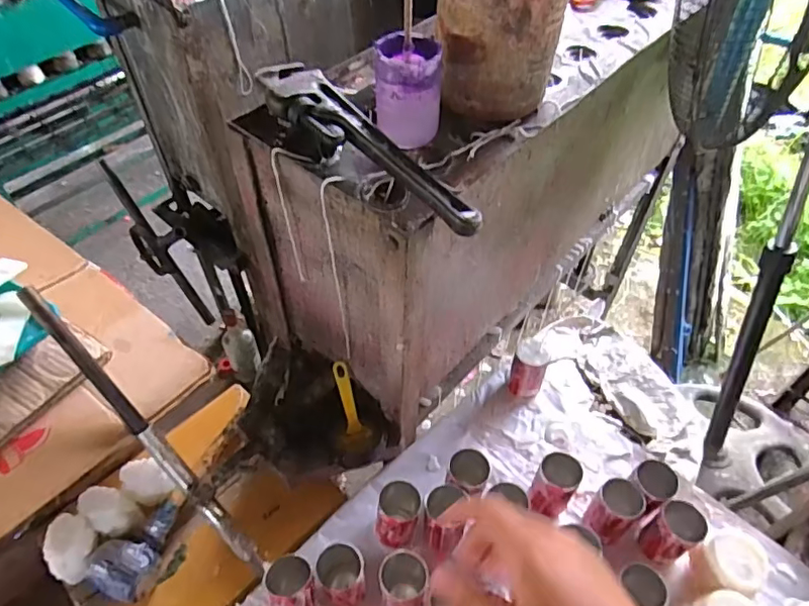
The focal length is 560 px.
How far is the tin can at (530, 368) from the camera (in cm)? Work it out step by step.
Endpoints: (538, 339), (518, 398)
True span ≈ 9.4 cm
Apparent span = sqrt((538 - 518)^2 + (398 - 339)^2) = 62 px
Distance from the camera = focal length * true span / apparent span = 560 * 9.4 / 62 = 84.9 cm
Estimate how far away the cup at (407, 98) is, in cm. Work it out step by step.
Endpoints: (402, 31), (402, 149)
True span ≈ 12.1 cm
Apparent span = 149 - 31 = 118 px
Distance from the camera = focal length * true span / apparent span = 560 * 12.1 / 118 = 57.4 cm
